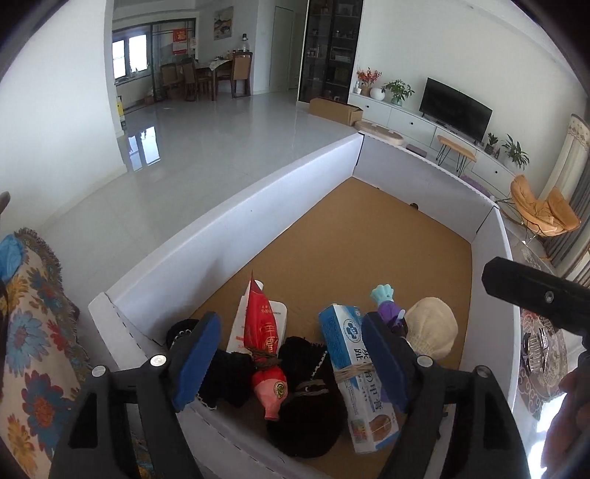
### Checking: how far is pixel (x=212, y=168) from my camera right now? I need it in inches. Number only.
61.6

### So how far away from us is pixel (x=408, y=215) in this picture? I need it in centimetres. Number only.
35.4

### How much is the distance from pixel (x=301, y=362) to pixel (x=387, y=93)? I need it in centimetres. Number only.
315.3

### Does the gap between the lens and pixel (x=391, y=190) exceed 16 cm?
Yes.

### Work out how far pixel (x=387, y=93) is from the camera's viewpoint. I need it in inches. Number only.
84.1

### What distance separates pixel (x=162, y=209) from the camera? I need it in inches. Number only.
48.5

